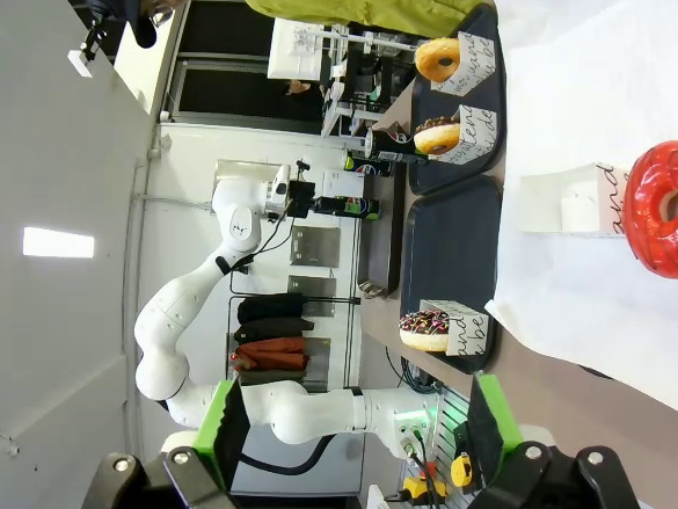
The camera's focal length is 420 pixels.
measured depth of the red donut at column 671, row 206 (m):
0.22
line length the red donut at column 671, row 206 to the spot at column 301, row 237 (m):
3.98
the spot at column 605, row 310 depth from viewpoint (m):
0.29
